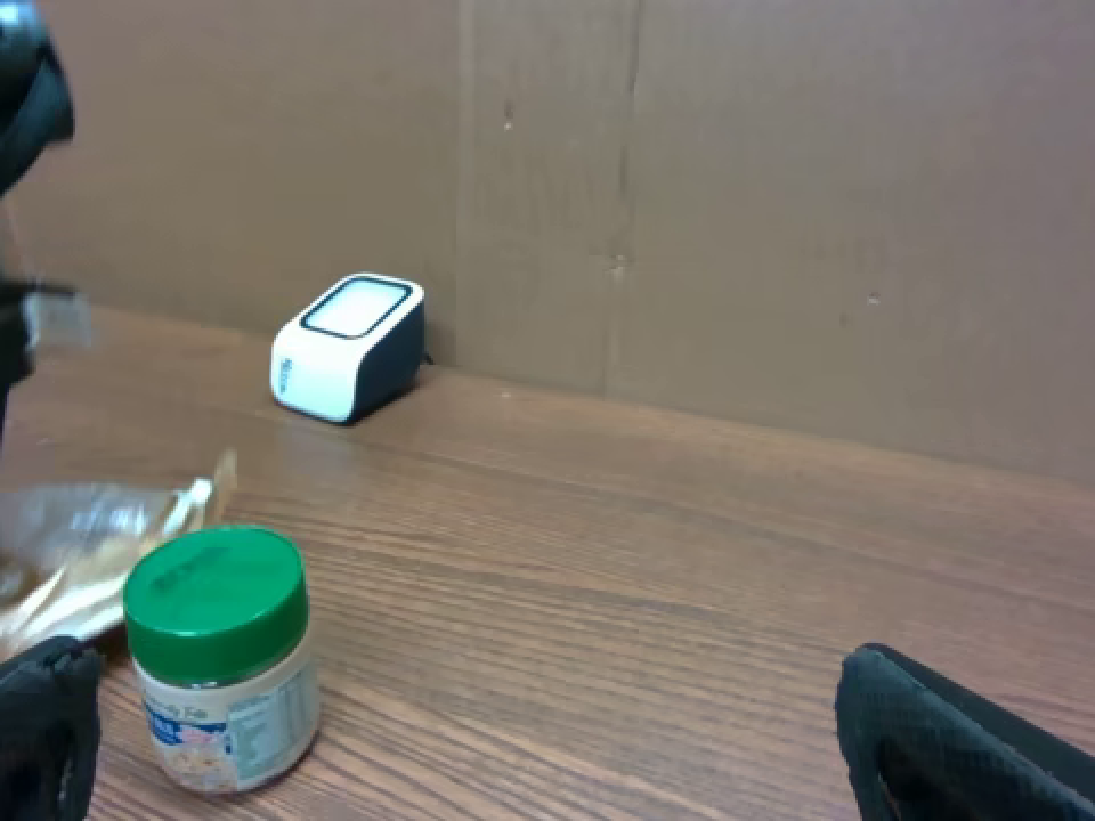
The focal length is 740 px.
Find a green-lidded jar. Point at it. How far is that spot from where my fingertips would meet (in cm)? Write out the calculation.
Where the fingertips would meet: pixel (484, 678), depth ~ 9.5 cm
Green-lidded jar: pixel (215, 603), depth ~ 26.5 cm
Forward = object depth - fingertip depth = 26.5 - 9.5 = 17.0 cm
Right of the fingertips ~ -9.7 cm
Down from the fingertips ~ 3.6 cm
Total distance = sqrt(forward**2 + right**2 + down**2) = sqrt(17.0**2 + (-9.7)**2 + 3.6**2) = 19.9 cm
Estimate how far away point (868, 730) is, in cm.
8.8
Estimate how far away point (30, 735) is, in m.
0.08
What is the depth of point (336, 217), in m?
0.71
